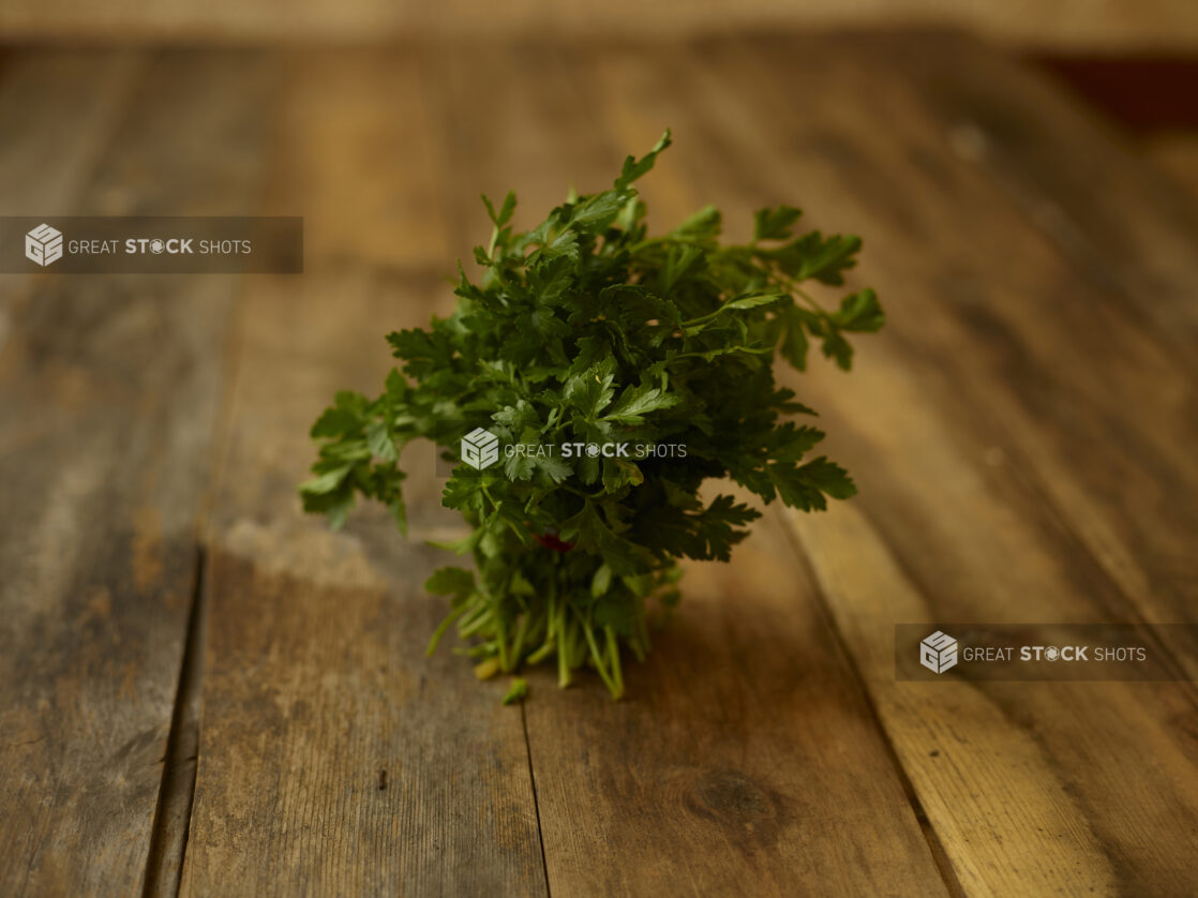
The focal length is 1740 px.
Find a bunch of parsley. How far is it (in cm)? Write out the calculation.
Location: (601, 386)
Opposite edges: (429, 582), (818, 233)
Size in pixels = sqrt((818 - 429)^2 + (582 - 233)^2) = 523 px
Actual size: about 20.0 cm
Depth = focal length * actual size / size in pixels = 1740 * 20.0 / 523 = 66.5 cm
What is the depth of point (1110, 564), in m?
0.816
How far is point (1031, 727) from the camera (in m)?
0.709
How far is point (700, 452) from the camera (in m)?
0.660
